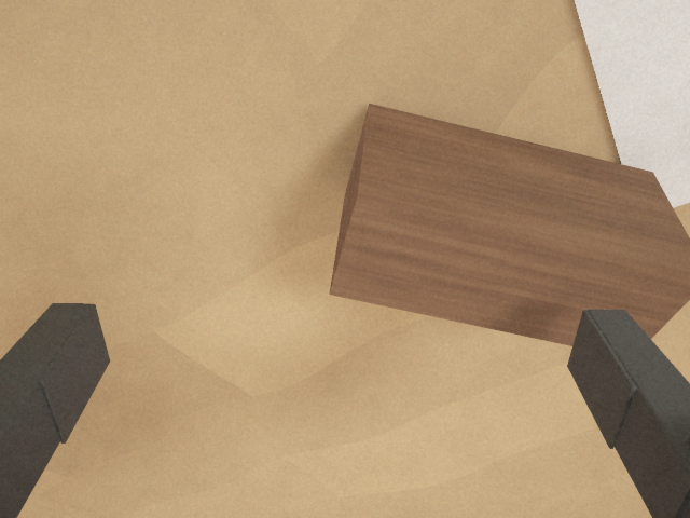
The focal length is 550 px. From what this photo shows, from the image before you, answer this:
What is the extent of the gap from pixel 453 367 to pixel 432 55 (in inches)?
4.83

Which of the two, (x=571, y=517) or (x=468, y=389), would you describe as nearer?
(x=468, y=389)

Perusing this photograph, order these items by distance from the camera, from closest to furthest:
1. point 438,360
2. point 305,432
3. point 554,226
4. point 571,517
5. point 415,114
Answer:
point 554,226 → point 415,114 → point 438,360 → point 305,432 → point 571,517

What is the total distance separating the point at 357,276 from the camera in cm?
12.5

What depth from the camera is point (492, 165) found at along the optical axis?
0.422 ft

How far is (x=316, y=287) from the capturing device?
0.187m

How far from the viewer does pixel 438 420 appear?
0.778 feet

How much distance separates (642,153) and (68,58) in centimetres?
14.7

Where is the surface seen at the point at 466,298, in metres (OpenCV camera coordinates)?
(0.028, 0.009, 0.126)

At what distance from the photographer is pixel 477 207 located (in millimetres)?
115

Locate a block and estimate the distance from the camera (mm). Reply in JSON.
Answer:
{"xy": [504, 231], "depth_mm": 112}

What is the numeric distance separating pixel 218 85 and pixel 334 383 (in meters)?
0.131

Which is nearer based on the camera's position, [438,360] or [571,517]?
[438,360]

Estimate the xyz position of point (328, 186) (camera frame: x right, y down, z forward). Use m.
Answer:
(-0.005, -0.021, 0.158)

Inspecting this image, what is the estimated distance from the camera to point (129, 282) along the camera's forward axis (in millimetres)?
194

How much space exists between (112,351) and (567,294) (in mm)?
179

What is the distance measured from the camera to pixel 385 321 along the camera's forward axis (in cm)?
19.6

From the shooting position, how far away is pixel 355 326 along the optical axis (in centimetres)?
19.9
